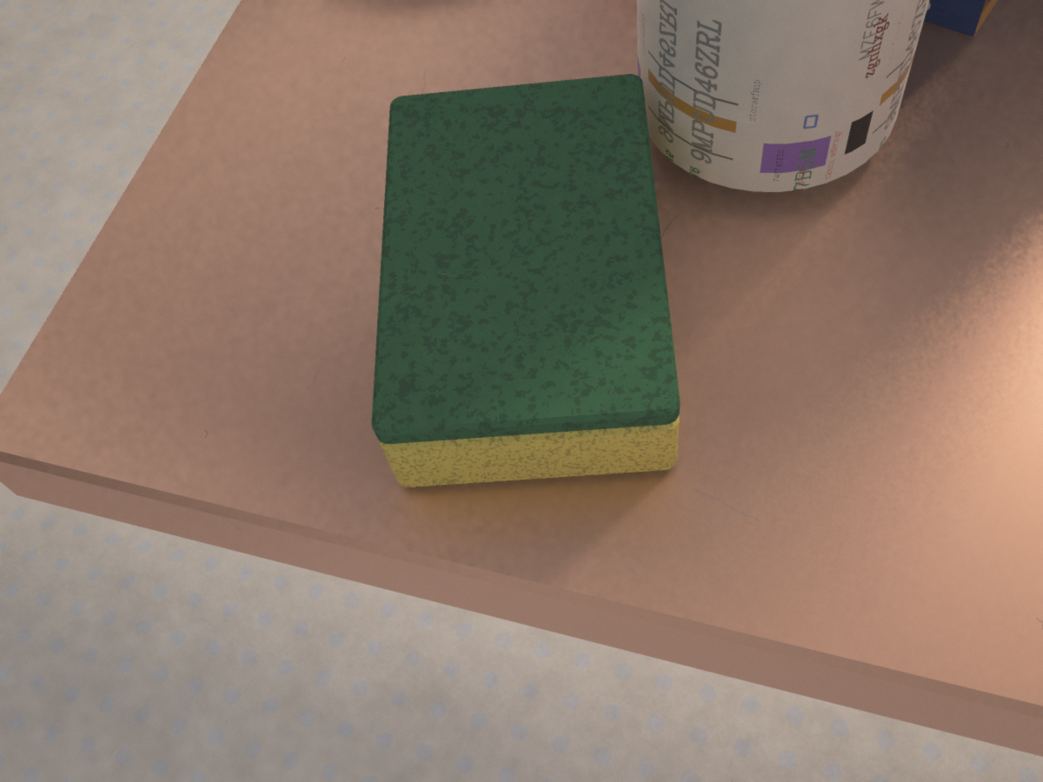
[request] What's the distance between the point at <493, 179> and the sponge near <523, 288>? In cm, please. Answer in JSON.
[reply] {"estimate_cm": 3.4}
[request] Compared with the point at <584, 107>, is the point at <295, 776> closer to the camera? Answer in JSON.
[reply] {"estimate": false}
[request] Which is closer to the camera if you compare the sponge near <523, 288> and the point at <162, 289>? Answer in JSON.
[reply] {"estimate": "sponge near <523, 288>"}
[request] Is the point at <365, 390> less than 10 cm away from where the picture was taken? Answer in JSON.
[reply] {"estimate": false}
